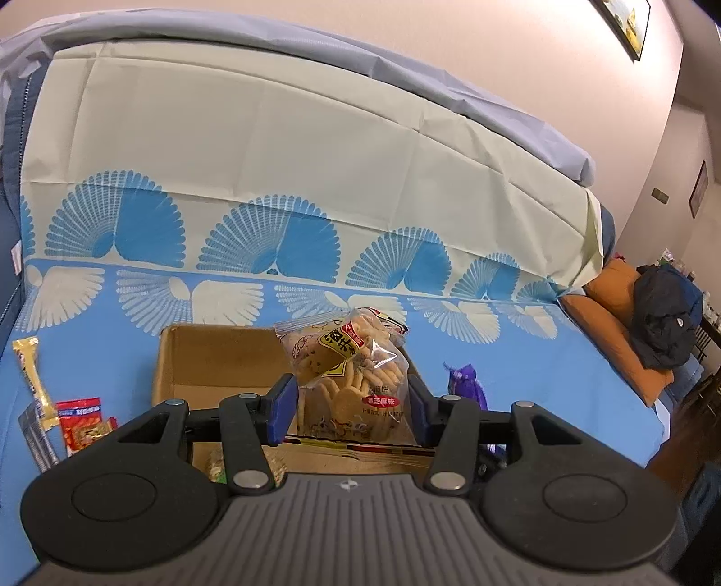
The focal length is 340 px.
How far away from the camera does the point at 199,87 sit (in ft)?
1.385

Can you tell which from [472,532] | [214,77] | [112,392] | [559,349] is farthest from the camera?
[559,349]

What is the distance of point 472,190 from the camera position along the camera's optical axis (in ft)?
2.403

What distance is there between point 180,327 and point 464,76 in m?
0.854

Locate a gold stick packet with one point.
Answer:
(34, 379)

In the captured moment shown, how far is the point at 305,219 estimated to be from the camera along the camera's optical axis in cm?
60.7

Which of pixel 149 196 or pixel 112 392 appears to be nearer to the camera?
pixel 112 392

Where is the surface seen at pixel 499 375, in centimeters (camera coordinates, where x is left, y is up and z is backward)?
(-30.8, -15.5, -64.3)

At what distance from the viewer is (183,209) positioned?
0.501 m

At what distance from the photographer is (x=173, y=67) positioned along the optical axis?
0.386 m

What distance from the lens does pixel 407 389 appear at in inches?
5.43

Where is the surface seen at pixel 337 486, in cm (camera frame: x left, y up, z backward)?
(0.3, -3.6, -5.9)

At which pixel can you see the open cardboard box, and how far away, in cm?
(203,356), 35.7 cm

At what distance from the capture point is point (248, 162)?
1.696ft

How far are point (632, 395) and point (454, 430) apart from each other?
44.19 inches

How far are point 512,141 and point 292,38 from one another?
61.5cm

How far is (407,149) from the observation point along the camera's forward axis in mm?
625

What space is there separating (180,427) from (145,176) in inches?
20.81

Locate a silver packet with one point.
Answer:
[38,435]

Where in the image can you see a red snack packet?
[81, 422]

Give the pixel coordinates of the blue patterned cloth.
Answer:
(563, 383)

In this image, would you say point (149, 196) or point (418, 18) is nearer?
point (149, 196)

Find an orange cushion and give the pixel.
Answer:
[618, 328]
